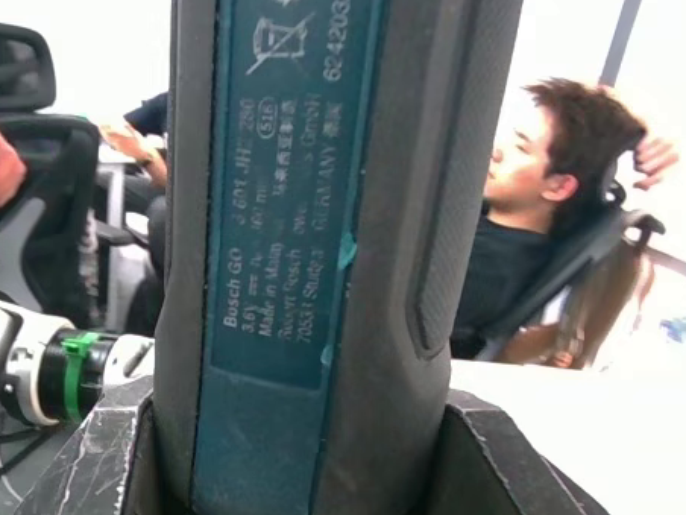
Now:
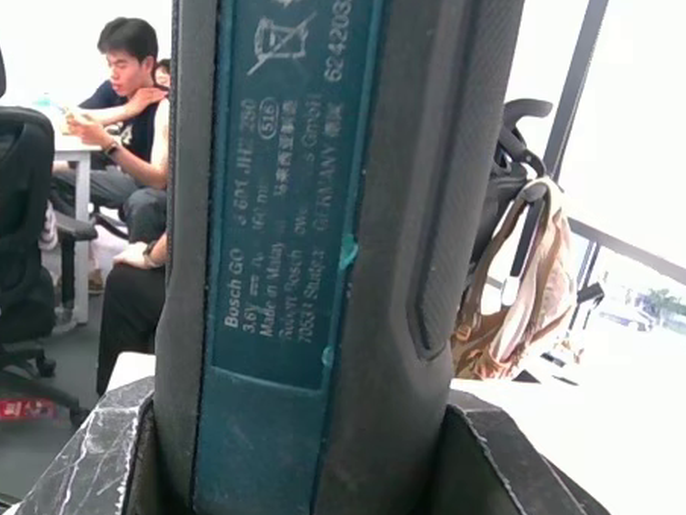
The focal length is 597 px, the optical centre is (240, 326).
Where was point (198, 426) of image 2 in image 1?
on the gripper
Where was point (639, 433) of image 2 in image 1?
[677, 414]
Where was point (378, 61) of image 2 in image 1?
on the gripper
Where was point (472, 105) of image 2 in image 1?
on the gripper
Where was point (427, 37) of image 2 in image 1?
on the gripper
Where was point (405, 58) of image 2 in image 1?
on the gripper
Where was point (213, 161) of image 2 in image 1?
on the gripper
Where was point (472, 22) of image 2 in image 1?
on the gripper
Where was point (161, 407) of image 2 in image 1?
on the gripper
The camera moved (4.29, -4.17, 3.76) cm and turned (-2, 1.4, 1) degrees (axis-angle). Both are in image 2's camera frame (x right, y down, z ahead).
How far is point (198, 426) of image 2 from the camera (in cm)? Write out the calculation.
Match in image 1: it moves with the camera, so can't triangulate
Depth by eye ~ 6.8 cm
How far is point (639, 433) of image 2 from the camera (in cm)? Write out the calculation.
Match in image 1: (677, 414)
Lens distortion: too large to triangulate
Depth by eye ~ 56.0 cm
